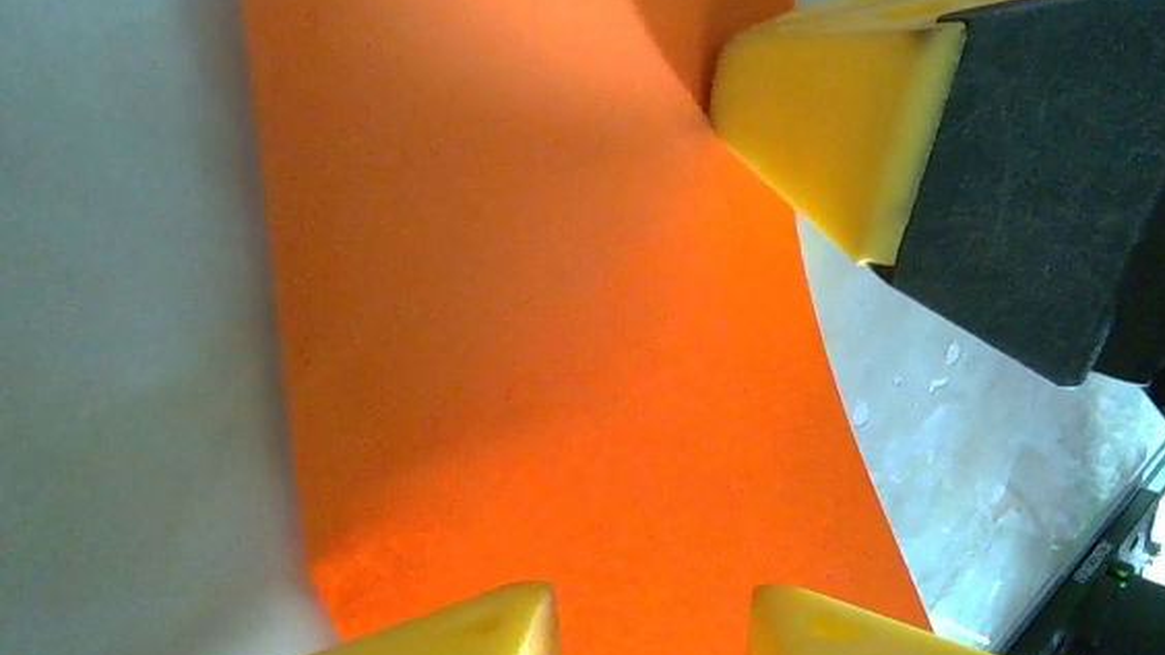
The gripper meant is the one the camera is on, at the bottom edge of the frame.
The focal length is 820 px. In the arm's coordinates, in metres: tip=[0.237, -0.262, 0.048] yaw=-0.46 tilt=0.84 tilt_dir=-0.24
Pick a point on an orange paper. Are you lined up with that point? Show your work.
Orange paper: pixel (558, 372)
Spot straight below the gripper: (476, 518)
Gap right in the picture: about 0.016 m
Gap up in the picture: about 0.018 m
Picture right, in the arm's axes = (cos(yaw), sin(yaw)) = (cos(-0.46), sin(-0.46)) = (0.896, -0.444)
Picture up, in the arm's axes = (-sin(yaw), cos(yaw)) = (0.444, 0.896)
Move = gap right * picture right + gap up * picture up = 0.016 * (0.896, -0.444) + 0.018 * (0.444, 0.896) = (0.022, 0.009) m
New position = tip + move = (0.237, -0.262) + (0.022, 0.009) = (0.259, -0.253) m
Length of the move = sqrt(0.022^2 + 0.009^2) = 0.024 m
Lined up (within 0.02 m)? 0.024 >= 0.02, so no
